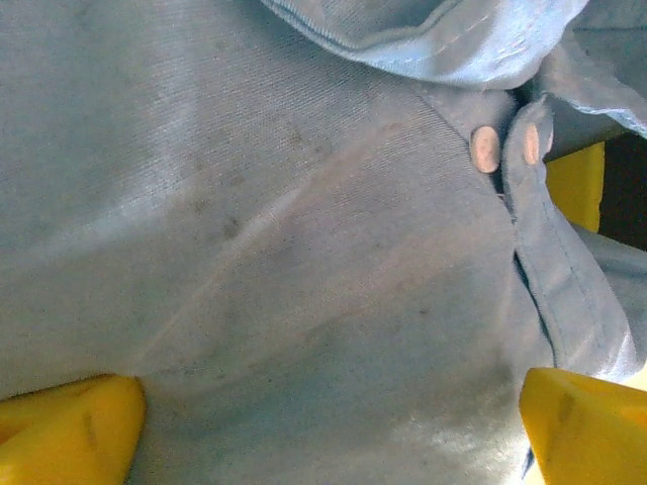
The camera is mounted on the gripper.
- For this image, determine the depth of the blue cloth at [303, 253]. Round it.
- approximately 0.09 m
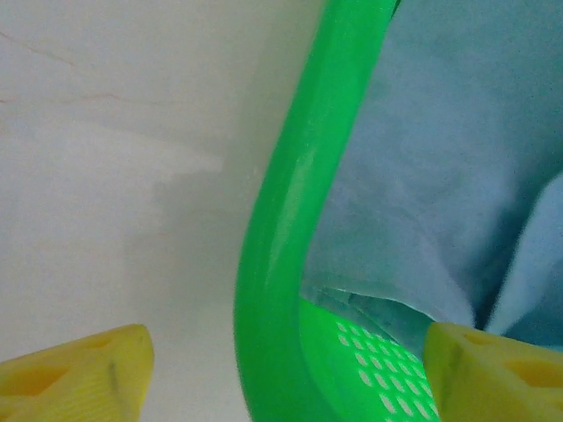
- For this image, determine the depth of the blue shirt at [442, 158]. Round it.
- approximately 0.18 m
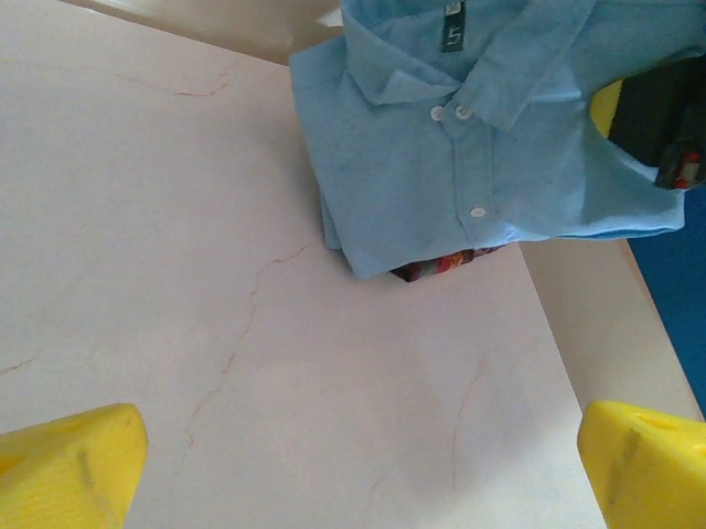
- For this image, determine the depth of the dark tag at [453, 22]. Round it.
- approximately 0.31 m
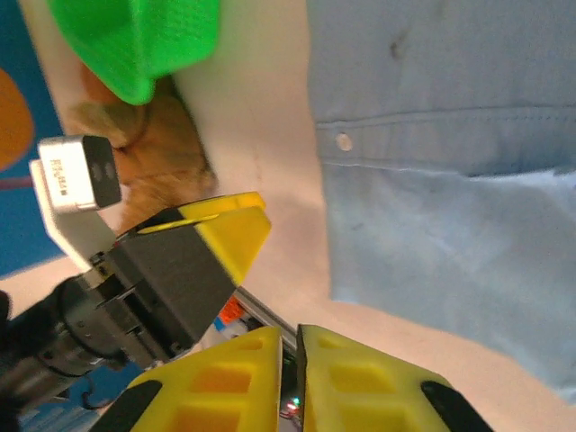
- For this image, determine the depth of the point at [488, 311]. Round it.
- approximately 0.23 m
